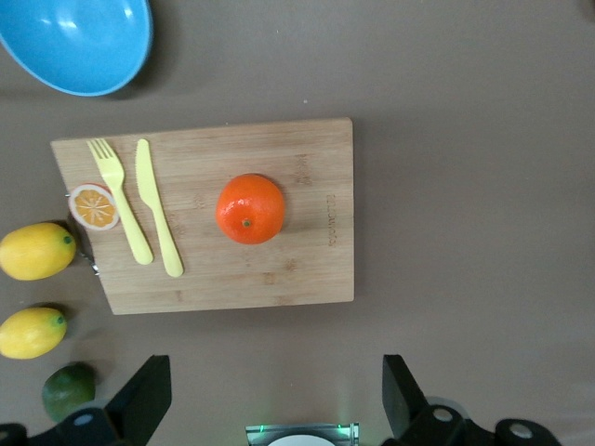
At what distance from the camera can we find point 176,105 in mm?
387

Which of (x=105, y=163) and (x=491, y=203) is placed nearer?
(x=105, y=163)

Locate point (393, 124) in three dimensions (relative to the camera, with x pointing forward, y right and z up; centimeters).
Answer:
(39.9, 10.4, 11.3)

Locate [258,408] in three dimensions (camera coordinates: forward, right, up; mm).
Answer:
(587, -68, -297)

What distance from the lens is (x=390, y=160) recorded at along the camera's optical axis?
41.6 cm

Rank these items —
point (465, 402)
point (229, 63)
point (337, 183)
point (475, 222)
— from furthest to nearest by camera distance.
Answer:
point (465, 402) → point (475, 222) → point (337, 183) → point (229, 63)

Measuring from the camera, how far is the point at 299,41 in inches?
14.29

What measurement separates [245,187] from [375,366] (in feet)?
1.17

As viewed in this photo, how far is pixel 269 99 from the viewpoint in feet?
1.27

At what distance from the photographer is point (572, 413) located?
60.3cm

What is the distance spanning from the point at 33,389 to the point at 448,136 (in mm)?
708

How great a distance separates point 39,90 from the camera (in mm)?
379

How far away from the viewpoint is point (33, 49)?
1.075ft

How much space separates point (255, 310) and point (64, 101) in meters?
0.34

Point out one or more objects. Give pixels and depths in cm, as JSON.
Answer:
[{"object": "orange-slice disc", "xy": [95, 206], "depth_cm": 41.7}]

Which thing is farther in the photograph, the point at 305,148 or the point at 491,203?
the point at 491,203

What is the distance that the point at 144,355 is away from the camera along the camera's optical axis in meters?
0.54

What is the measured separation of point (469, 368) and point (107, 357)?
554mm
